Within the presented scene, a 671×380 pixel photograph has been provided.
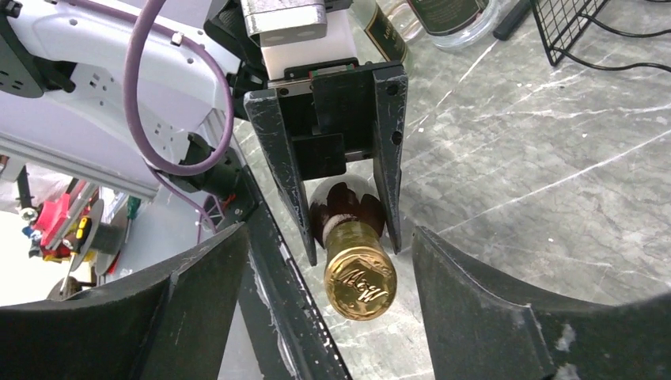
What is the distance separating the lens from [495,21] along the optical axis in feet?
1.43

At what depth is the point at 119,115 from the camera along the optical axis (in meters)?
0.42

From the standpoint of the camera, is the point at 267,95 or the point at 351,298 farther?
the point at 267,95

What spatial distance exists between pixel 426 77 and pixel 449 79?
36mm

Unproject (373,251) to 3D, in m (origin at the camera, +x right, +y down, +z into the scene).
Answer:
(0.014, 0.028, 0.151)

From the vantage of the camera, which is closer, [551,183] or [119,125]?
[551,183]

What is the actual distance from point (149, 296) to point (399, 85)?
183 millimetres

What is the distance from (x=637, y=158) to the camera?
0.29 metres

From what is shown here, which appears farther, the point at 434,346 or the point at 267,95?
the point at 267,95

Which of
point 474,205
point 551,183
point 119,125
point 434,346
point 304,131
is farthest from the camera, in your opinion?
point 119,125

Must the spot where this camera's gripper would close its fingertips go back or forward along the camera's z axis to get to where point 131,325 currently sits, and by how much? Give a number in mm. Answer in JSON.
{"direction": "back", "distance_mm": 82}

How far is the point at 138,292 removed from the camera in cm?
7.3

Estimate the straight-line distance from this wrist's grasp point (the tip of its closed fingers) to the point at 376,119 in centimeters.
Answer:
10.5

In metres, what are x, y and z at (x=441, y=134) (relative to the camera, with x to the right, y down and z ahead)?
(0.124, -0.067, 0.424)

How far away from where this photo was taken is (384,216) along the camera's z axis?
248mm

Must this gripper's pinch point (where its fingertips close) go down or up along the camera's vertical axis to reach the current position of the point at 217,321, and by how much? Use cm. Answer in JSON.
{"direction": "down", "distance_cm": 2.5}

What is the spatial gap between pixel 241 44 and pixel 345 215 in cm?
16.5

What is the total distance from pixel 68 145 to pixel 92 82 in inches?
18.73

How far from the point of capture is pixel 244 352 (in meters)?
0.49

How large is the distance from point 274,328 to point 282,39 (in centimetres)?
39.7

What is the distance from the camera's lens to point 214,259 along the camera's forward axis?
0.360ft

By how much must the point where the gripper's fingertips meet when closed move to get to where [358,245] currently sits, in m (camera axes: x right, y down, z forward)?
(0.013, 0.007, 0.005)

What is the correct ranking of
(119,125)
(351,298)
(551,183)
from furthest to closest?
(119,125) → (551,183) → (351,298)

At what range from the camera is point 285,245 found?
52.5cm

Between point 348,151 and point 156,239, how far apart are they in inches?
27.72

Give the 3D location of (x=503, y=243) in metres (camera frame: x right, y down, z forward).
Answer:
(0.159, 0.054, 0.335)

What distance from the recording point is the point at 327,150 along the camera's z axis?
0.26m
